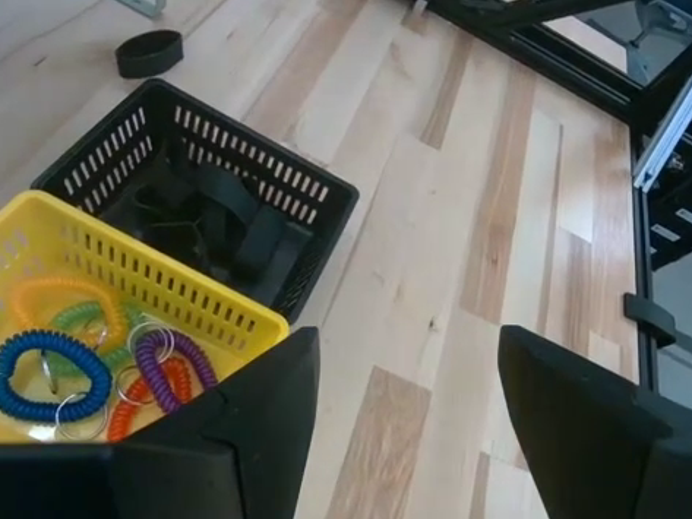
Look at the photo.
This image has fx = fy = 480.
(1) what depth is the point at [16, 230] at
Give it in mm. Return JSON.
Solution: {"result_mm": 249}
(2) Depth of the point at [95, 395] from the viewer? Give it in mm. Return JSON.
Solution: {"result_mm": 252}
(3) is the point at [571, 404] more distant from the lens than the point at [98, 328]
Return JSON.
Solution: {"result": false}
